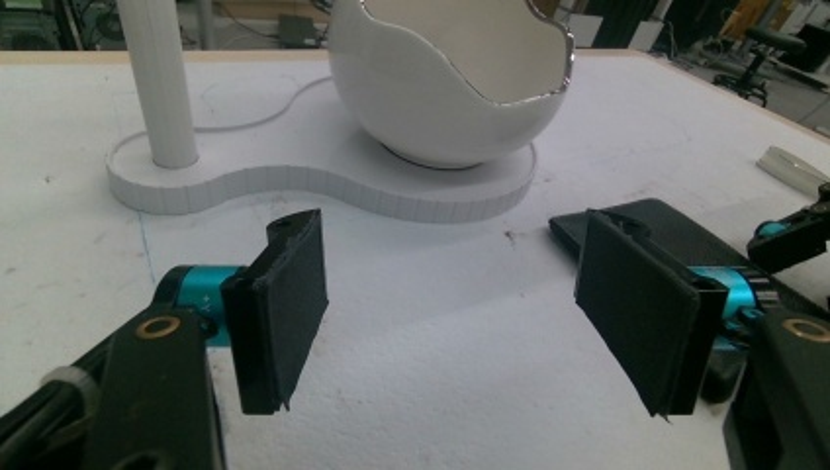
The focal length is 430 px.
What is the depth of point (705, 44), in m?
3.649
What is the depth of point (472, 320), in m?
0.188
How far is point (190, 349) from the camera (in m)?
0.062
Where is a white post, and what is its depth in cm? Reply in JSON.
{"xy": [139, 22], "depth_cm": 16.5}
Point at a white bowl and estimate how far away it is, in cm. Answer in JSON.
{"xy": [451, 67], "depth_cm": 18.3}
